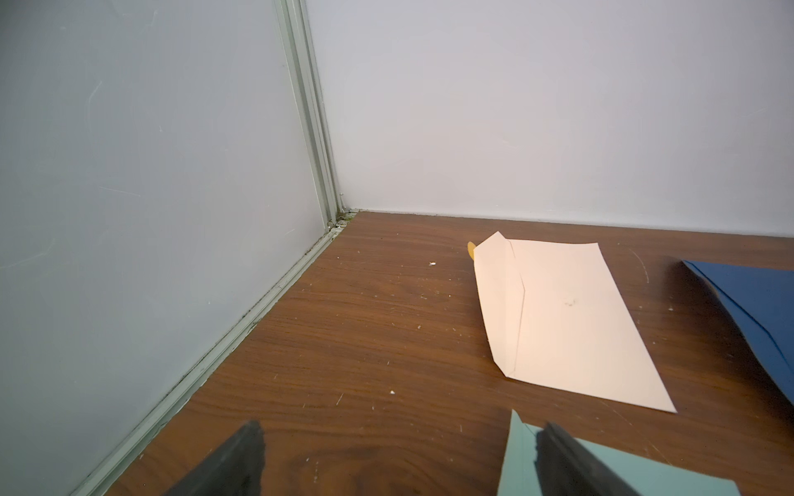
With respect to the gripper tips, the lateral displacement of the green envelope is 15.5 cm right.
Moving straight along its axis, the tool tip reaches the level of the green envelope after 3.3 cm.
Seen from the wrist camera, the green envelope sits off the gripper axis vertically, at 9.2 cm down.
